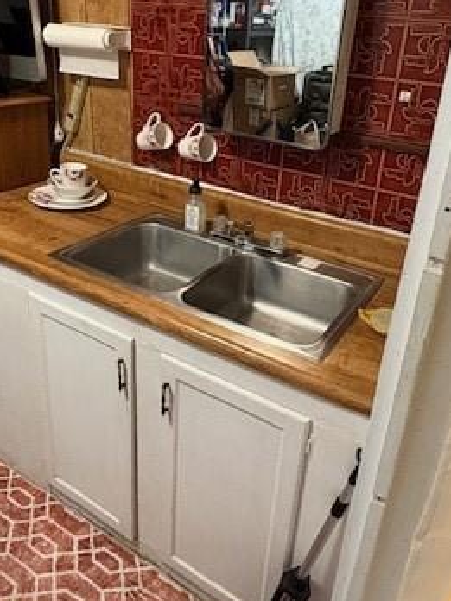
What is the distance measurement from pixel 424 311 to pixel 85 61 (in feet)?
5.11

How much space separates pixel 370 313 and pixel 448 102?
779mm

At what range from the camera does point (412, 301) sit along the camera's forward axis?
1.71 ft

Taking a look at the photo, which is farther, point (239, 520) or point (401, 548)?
point (239, 520)

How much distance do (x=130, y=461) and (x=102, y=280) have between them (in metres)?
0.48

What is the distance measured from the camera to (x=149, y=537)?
1.51 meters

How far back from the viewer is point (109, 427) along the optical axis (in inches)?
55.2

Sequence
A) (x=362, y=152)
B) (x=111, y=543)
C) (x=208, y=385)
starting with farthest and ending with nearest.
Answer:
(x=111, y=543) → (x=362, y=152) → (x=208, y=385)

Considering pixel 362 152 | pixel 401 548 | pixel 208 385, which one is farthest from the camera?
pixel 362 152

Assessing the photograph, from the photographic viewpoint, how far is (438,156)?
18.4 inches

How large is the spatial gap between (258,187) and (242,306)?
0.36m

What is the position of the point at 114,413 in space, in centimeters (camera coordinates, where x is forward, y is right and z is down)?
(137, -28, 27)

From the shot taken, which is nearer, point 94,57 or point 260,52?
point 260,52

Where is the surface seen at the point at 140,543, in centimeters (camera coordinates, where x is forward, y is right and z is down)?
(156, -23, 65)

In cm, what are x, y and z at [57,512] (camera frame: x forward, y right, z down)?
(170, -51, 63)

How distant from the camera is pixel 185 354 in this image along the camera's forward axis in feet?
3.85

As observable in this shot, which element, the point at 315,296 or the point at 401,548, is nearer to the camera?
the point at 401,548

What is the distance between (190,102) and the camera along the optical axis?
1.56 metres

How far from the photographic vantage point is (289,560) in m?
1.23

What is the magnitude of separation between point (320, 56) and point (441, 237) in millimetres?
968

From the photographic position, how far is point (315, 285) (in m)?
1.42

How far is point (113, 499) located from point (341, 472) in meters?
0.73

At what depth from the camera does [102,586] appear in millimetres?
1517
